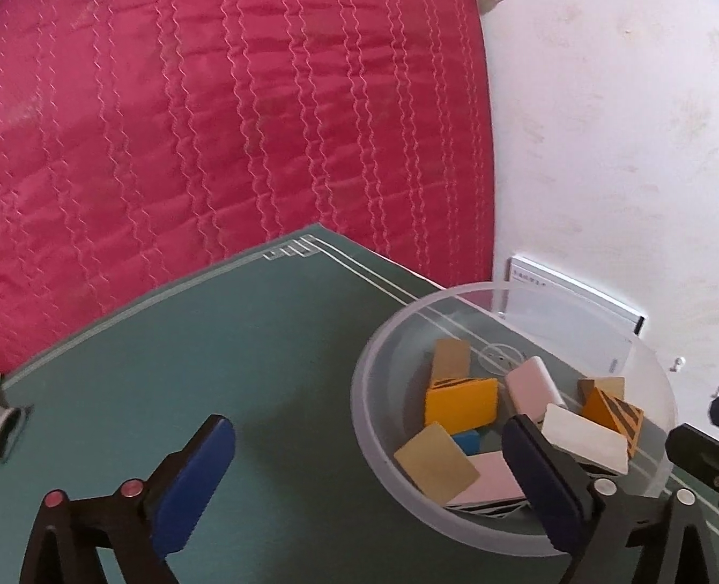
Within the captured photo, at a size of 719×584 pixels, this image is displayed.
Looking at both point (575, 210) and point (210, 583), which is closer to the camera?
point (210, 583)

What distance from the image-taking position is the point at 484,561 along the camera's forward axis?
11.6 centimetres

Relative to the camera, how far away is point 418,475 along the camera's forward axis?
147 mm

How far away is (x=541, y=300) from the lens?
253mm

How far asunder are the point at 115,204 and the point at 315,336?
1.163 ft

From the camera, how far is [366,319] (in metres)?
0.31

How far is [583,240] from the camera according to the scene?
63.3 centimetres

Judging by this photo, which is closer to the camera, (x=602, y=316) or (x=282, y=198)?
(x=602, y=316)

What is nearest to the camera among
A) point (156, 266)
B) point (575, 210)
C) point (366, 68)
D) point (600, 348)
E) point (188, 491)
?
point (188, 491)

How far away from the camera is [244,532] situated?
14.4 cm

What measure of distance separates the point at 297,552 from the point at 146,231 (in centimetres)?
44.8

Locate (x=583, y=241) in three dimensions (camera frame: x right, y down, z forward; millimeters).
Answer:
(513, -127, 635)

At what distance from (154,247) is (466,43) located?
0.73 meters

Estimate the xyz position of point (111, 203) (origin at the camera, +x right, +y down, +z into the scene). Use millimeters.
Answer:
(-347, -132, 358)

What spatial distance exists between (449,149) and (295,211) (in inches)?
14.14

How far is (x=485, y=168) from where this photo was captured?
2.378ft

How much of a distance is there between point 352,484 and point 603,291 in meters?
0.74

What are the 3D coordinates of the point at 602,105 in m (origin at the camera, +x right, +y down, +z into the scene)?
(0.482, -0.394, 0.454)

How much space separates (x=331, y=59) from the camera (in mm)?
447

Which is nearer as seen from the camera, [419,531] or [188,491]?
[188,491]

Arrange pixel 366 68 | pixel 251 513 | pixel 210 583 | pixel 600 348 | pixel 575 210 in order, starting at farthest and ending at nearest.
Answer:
pixel 575 210 → pixel 366 68 → pixel 600 348 → pixel 251 513 → pixel 210 583

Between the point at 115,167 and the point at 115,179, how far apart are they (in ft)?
0.06

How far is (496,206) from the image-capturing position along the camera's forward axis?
812 millimetres
